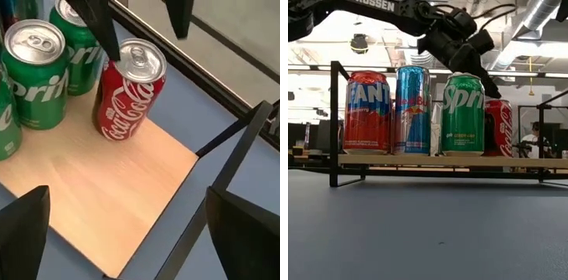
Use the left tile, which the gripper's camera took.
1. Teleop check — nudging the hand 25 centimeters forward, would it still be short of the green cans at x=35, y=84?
No
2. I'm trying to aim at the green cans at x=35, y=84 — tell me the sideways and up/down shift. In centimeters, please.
Left 7.8 centimeters; up 2.6 centimeters
